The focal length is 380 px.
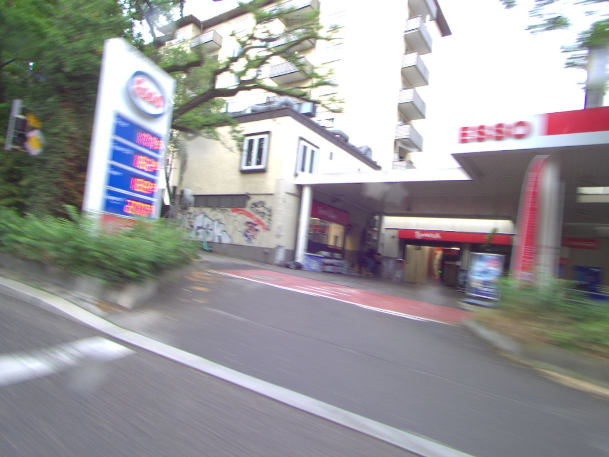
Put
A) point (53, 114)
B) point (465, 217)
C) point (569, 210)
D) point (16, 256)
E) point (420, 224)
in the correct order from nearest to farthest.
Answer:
point (16, 256) < point (53, 114) < point (569, 210) < point (465, 217) < point (420, 224)

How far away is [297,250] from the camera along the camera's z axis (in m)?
18.9

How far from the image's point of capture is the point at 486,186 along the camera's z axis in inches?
631

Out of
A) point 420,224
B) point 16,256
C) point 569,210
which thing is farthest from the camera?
point 420,224

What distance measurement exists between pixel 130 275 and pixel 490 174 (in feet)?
42.0

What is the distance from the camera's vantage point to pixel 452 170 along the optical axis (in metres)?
14.9

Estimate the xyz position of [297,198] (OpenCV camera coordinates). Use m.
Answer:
(-0.37, -1.47, 19.48)

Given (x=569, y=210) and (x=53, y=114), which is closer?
(x=53, y=114)

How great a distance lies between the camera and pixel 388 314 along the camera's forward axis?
8.33 m

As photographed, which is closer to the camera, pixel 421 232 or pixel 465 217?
pixel 465 217

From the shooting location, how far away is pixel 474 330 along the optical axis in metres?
7.19

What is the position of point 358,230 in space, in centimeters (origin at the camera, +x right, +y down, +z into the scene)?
(372, 12, 2554)

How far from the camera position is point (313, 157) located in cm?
2078

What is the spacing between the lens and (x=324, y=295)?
32.2 ft

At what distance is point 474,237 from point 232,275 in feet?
61.2

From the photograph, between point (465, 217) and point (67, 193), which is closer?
point (67, 193)

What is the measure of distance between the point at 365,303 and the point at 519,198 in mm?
12073

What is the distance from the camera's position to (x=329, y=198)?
2206 centimetres

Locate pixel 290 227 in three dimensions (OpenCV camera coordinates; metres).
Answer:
(-0.67, -0.06, 19.12)

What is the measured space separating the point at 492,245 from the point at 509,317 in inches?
795

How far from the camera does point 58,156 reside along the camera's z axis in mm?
8057

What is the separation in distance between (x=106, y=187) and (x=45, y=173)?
1.64 m

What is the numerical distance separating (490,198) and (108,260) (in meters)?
17.5
